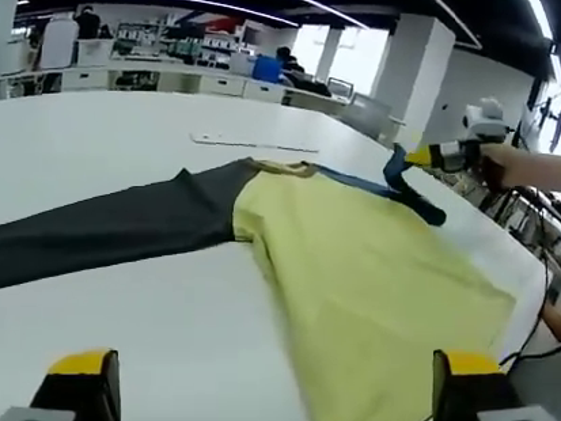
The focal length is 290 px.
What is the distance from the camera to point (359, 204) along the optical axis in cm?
43.9

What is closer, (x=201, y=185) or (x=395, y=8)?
(x=201, y=185)

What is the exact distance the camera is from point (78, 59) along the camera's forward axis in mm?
1554

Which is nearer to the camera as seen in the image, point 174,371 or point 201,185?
point 174,371

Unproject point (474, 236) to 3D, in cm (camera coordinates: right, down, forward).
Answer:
(40.2, 4.6, 49.2)

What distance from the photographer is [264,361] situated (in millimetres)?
172

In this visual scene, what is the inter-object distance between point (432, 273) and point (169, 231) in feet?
1.028

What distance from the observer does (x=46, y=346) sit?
0.124 m

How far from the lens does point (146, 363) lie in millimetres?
146

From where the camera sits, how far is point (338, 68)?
5.763 meters

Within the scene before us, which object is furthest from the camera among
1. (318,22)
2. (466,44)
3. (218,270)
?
(318,22)

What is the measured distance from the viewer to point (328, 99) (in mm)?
2896

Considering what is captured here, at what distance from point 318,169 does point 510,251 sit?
1.582 ft

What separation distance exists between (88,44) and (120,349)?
237.1 centimetres

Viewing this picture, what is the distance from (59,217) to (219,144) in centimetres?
35.0

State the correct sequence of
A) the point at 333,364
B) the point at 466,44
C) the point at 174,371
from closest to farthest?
the point at 174,371 → the point at 333,364 → the point at 466,44

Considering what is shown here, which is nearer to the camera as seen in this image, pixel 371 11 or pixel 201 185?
pixel 201 185

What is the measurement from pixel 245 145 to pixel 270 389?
0.481 meters

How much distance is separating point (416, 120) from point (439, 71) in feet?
3.230

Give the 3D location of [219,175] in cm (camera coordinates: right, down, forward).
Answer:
(-8.6, -5.0, 39.9)

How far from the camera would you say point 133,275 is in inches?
8.14

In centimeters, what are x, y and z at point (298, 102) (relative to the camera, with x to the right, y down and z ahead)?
(19.3, -116.6, 293.8)

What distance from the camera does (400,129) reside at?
159.85 inches
